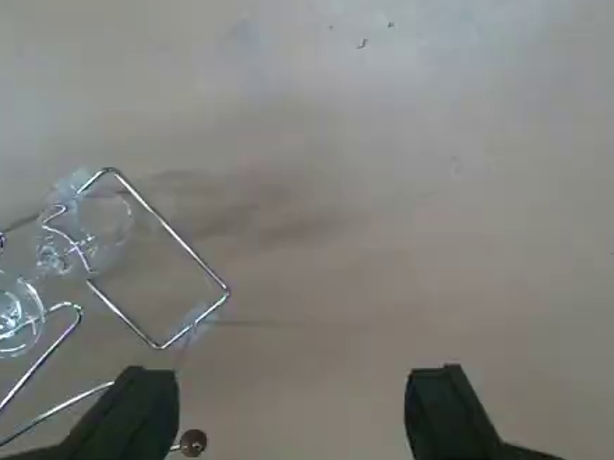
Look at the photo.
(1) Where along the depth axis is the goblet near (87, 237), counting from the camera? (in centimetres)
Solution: 61.8
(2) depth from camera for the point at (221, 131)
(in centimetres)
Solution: 58.1
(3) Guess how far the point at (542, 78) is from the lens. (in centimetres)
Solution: 55.8
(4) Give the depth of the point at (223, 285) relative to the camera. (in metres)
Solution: 0.632
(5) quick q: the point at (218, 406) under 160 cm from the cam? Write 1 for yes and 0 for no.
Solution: 1
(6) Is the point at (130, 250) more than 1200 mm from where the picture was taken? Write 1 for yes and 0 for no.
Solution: 0
